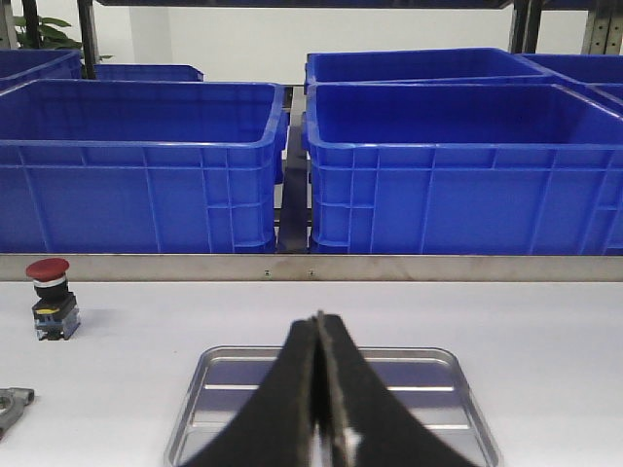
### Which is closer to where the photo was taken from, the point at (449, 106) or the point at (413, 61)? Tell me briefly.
The point at (449, 106), I think.

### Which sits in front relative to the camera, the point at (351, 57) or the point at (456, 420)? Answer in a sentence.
I'd say the point at (456, 420).

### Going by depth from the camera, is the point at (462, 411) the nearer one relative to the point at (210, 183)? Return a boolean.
True

